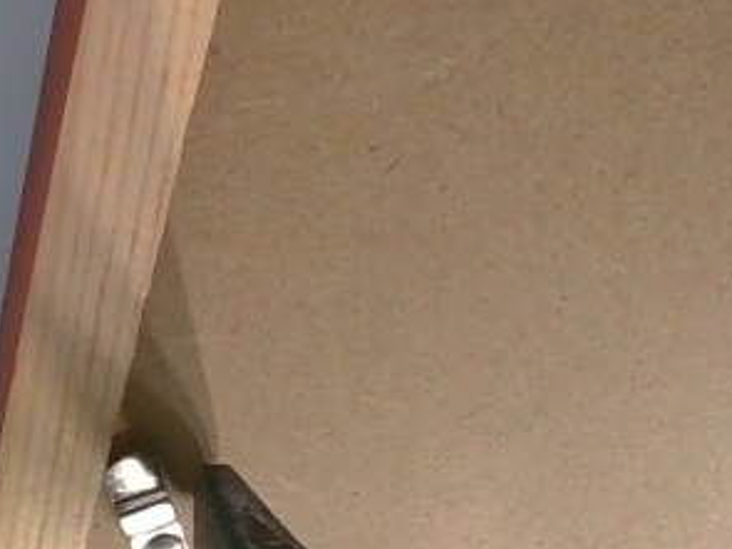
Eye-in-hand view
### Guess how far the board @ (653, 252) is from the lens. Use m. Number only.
0.157

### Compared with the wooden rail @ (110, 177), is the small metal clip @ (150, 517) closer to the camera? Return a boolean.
false

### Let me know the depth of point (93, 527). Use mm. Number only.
147

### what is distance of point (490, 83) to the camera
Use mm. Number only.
137

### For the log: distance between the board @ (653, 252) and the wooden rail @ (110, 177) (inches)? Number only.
3.0

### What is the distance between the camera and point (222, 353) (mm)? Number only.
140

